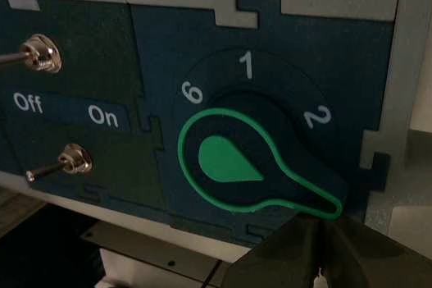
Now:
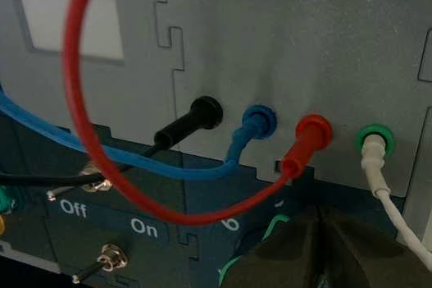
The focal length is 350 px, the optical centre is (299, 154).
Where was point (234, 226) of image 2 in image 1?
[198, 98]
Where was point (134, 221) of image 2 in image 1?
[91, 109]
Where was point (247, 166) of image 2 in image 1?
[204, 9]
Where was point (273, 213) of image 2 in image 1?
[238, 72]
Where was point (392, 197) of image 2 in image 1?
[376, 26]
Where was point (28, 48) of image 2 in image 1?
out of view
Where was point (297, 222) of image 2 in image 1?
on the gripper
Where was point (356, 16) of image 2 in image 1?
out of view
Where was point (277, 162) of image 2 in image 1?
out of view
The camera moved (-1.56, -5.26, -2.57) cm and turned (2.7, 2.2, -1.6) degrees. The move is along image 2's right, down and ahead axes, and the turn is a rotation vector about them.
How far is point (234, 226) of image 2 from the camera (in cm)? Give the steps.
Match in image 1: (198, 98)
Lens distortion: small
With the camera's turn undone = (198, 98) rotated by (-2.7, -2.2, 1.6) degrees = (185, 111)
Parallax in y = 111 - 226 = -115 px
Pixels from centre = 111 - 154 = -43 px
Depth = (focal length * move down - pixels from centre * move ahead) / parallax = (350 * (-5.26) - (-43) * (-2.57)) / (-115) = (-1841 - 110.51) / (-115) = -1951.51 / (-115) = 17.0 cm
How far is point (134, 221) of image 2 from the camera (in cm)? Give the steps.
Match in image 1: (91, 109)
Lens distortion: small
With the camera's turn undone = (91, 109) rotated by (-2.7, -2.2, 1.6) degrees = (75, 119)
Parallax in y = 119 - 221 = -102 px
Pixels from centre = 119 - 154 = -35 px
Depth = (focal length * move down - pixels from centre * move ahead) / parallax = (350 * (-5.26) - (-35) * (-2.57)) / (-102) = (-1841 - 89.95) / (-102) = -1930.95 / (-102) = 18.9 cm
